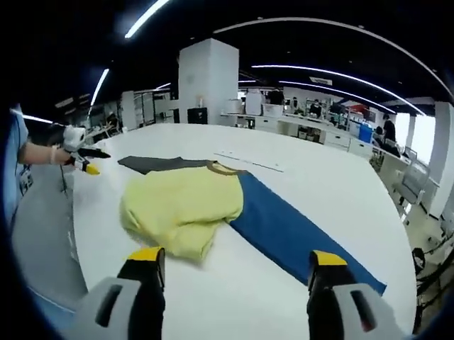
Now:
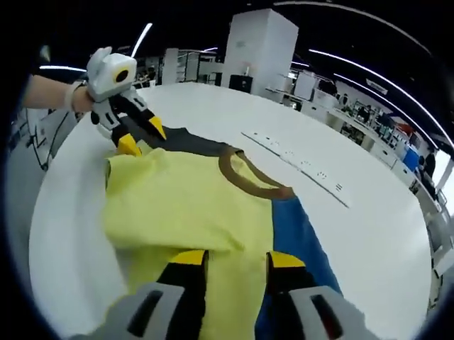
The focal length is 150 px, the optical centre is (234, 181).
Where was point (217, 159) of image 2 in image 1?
[205, 166]
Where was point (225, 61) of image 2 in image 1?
[179, 97]
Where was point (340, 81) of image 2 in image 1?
[287, 86]
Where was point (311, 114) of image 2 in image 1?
[264, 127]
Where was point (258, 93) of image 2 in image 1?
[214, 121]
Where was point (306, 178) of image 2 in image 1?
[255, 165]
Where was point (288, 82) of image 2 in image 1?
[238, 104]
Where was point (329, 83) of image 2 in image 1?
[276, 92]
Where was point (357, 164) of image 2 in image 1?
[296, 151]
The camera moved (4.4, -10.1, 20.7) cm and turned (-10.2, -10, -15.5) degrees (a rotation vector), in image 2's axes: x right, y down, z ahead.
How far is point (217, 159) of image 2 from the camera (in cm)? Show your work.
Match in image 1: (205, 166)
Lens distortion: small
Without the rotation = (205, 166) rotated by (10.2, 10, 15.5) degrees = (240, 135)
Parallax in y = 135 - 159 = -24 px
Pixels from centre = 135 - 181 = -46 px
Depth = (focal length · move down - pixels from centre · move ahead) / parallax = (150 · (-10.1) - (-46) · 20.7) / (-24) = (-1515 - (-952.2)) / (-24) = -562.8 / (-24) = 23.4 cm
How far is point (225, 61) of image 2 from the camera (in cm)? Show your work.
Match in image 1: (179, 97)
Lens distortion: too large to triangulate
Depth ≈ 239.0 cm
